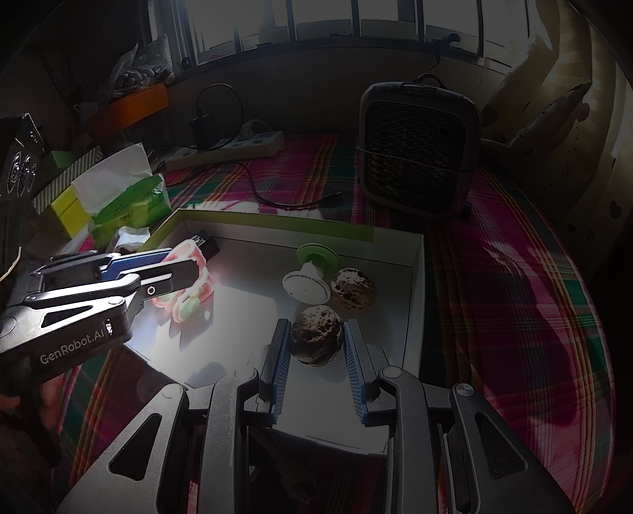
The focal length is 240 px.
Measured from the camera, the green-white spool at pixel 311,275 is 154 mm away.
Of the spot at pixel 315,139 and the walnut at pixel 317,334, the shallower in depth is the walnut at pixel 317,334.
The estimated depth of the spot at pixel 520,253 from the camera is 191 mm.
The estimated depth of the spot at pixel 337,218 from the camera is 242 mm.
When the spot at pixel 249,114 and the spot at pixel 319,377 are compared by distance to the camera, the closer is the spot at pixel 319,377.
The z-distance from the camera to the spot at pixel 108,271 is 113 mm.
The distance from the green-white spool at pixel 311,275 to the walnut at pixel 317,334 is 54 mm.
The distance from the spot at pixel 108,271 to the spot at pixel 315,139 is 431 mm.
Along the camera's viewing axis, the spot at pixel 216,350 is 156 mm out.
